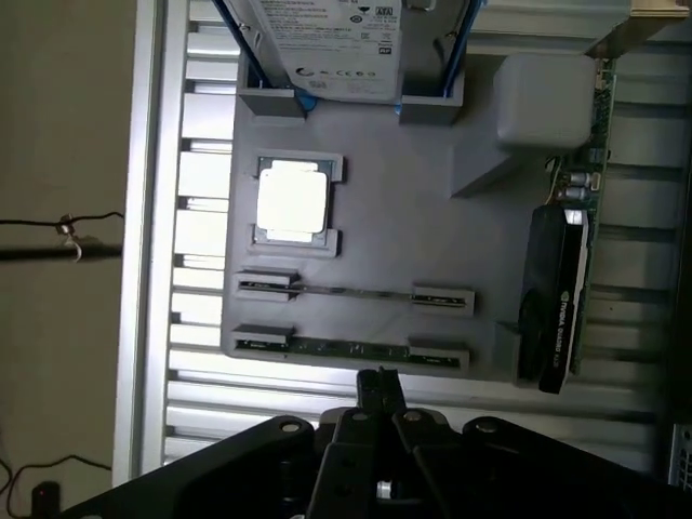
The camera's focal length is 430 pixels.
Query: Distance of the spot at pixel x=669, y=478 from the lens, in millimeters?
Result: 267 millimeters
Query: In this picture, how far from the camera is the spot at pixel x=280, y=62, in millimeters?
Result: 223 millimeters
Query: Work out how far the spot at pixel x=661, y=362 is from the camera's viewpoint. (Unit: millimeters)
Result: 272 millimeters
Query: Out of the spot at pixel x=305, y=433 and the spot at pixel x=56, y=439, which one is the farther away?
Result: the spot at pixel x=56, y=439
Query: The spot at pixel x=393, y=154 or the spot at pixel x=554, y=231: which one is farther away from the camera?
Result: the spot at pixel x=393, y=154
